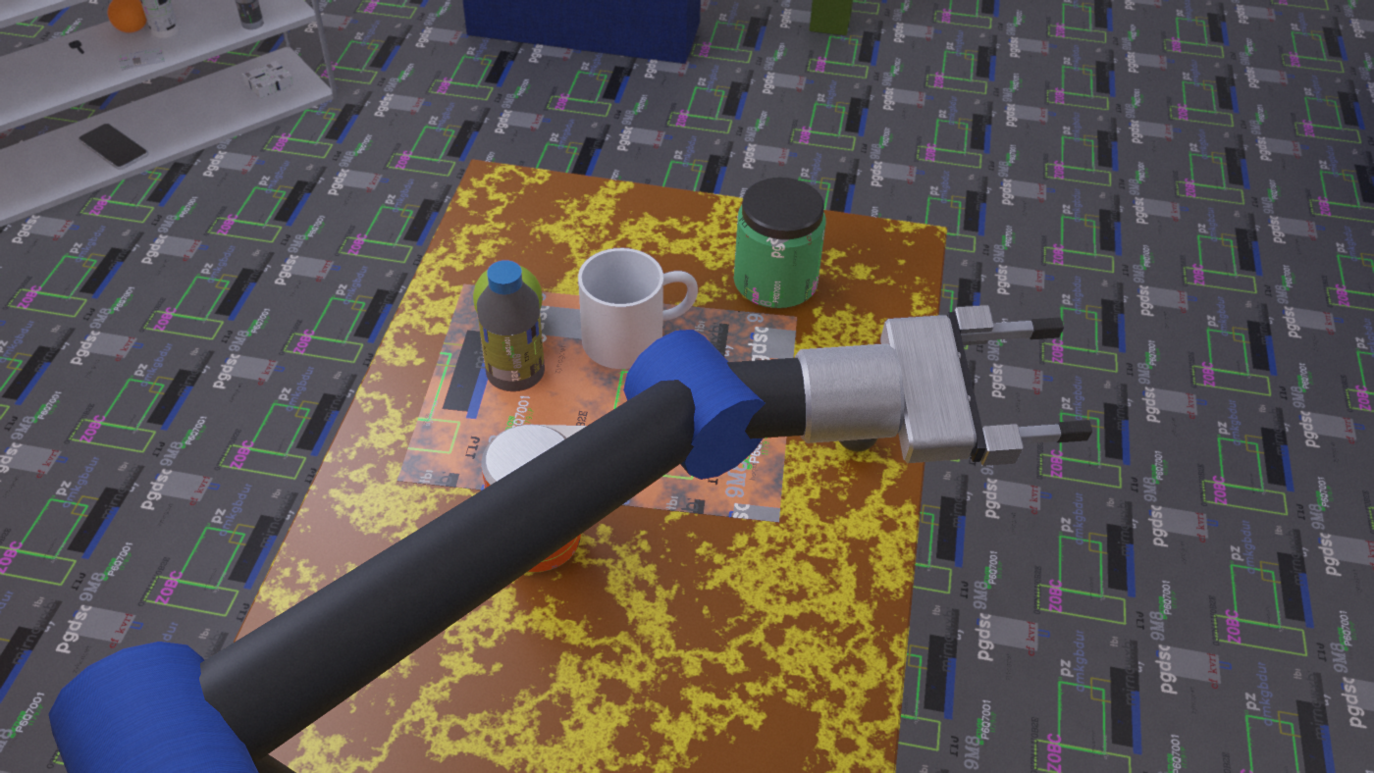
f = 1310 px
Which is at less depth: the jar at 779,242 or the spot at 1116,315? the jar at 779,242
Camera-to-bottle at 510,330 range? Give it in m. 1.2 m
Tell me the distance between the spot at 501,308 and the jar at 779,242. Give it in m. 0.3 m
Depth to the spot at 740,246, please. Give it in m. 1.3 m
